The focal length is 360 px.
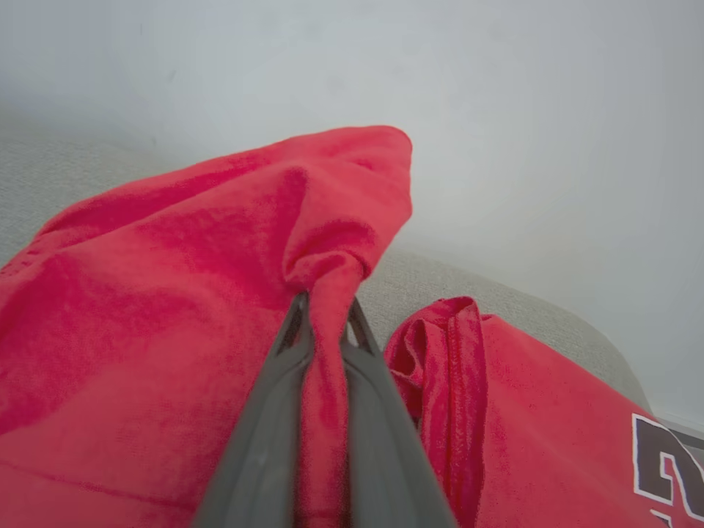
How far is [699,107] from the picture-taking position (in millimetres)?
325

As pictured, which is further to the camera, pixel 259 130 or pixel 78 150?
pixel 259 130

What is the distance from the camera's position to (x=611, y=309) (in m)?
0.480

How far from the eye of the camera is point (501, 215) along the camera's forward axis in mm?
427

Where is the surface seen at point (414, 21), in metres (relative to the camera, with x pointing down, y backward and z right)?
(-0.210, -0.326, 0.054)

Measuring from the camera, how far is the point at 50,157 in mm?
251

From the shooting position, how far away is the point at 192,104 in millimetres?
407

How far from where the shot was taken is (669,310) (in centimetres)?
46.4

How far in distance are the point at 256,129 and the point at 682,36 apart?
0.393 metres

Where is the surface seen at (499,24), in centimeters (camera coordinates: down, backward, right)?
(-20.1, -31.7, 12.4)

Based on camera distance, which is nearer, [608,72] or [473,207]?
[608,72]

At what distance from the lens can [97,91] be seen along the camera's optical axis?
41.4 cm

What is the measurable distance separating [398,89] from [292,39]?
111mm

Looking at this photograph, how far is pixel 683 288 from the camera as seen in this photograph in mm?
441

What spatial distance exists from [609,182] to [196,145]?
45.9 cm

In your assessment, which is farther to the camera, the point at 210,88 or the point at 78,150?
the point at 210,88

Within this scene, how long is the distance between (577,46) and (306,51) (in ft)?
0.777
